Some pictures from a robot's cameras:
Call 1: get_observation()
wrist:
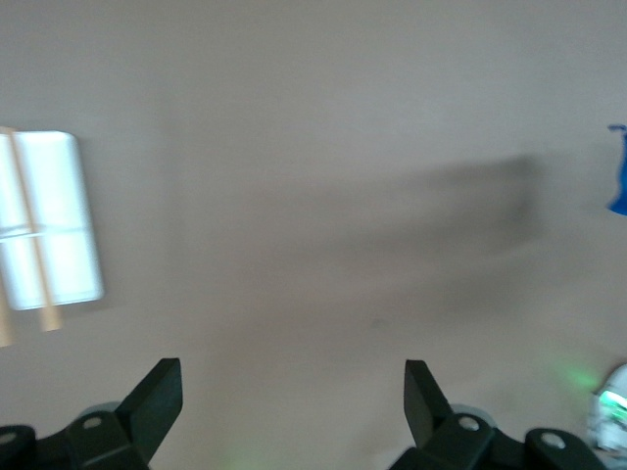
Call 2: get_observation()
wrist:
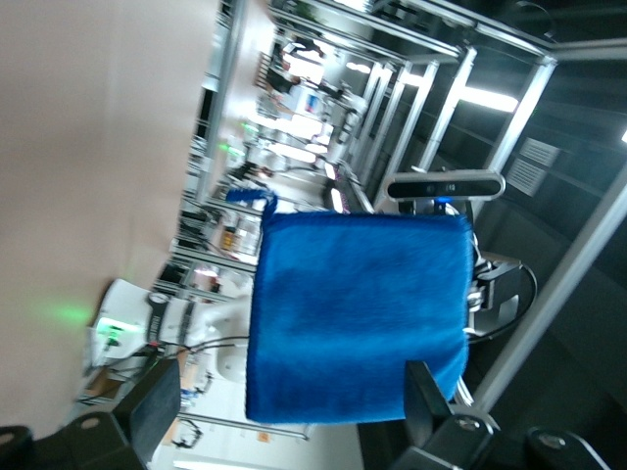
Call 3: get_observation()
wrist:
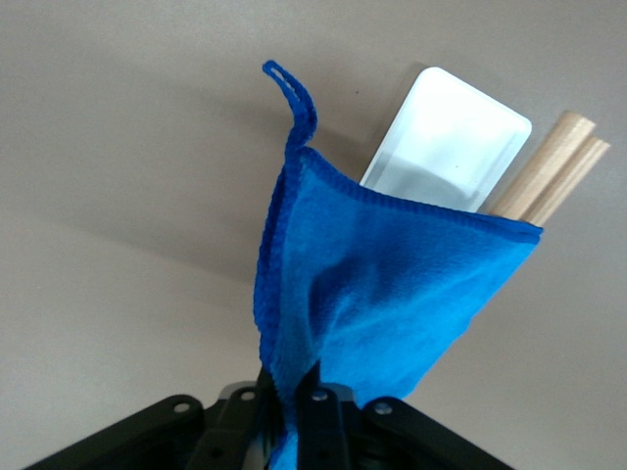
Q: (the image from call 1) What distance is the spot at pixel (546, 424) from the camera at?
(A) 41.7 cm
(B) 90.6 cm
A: (B) 90.6 cm
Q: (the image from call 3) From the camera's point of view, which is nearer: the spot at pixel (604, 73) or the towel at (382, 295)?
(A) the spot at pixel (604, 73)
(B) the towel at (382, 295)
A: (B) the towel at (382, 295)
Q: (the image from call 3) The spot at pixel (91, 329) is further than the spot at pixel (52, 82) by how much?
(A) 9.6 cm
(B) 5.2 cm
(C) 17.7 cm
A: (A) 9.6 cm
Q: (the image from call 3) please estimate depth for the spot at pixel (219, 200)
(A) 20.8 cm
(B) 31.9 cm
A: (B) 31.9 cm
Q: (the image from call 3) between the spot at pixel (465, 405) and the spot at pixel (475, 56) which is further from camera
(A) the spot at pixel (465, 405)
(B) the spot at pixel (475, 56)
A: (A) the spot at pixel (465, 405)
